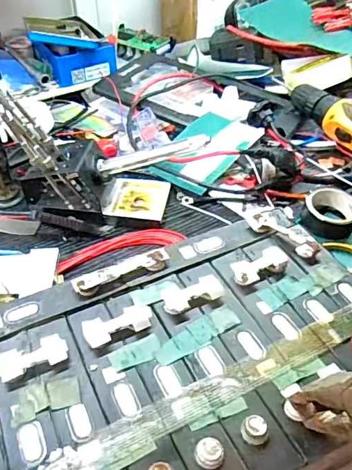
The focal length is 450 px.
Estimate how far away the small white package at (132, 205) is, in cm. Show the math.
Opposite edges: (103, 201), (167, 201)
Physical span ≈ 7.7 cm
Span in pixels = 167 − 103 = 64 px
Depth = focal length × physical span ÷ span in pixels = 450 × 7.7 ÷ 64 = 54.1 cm
